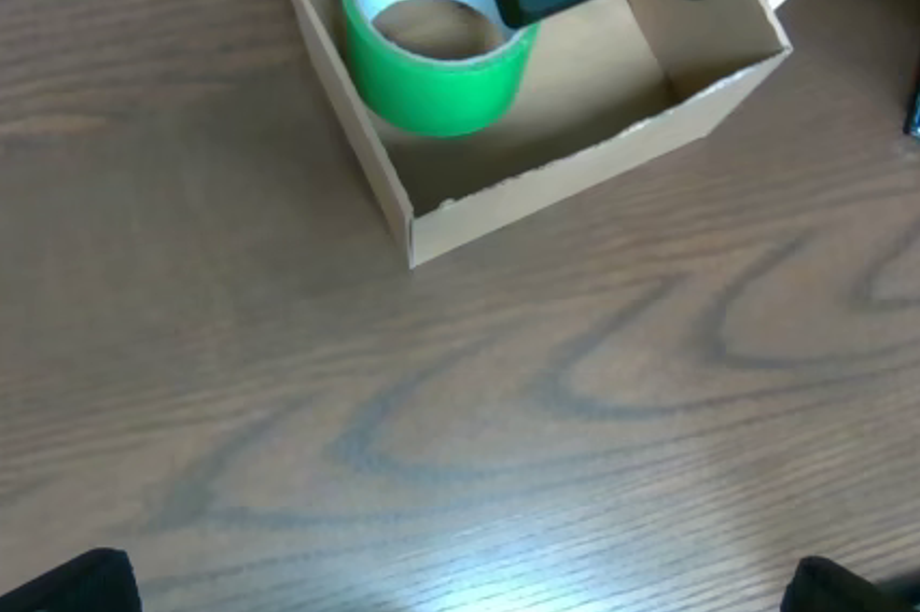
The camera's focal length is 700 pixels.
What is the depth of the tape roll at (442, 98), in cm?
33.9
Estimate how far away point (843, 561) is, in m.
0.386
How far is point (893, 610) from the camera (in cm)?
7.6
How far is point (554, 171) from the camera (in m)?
0.325
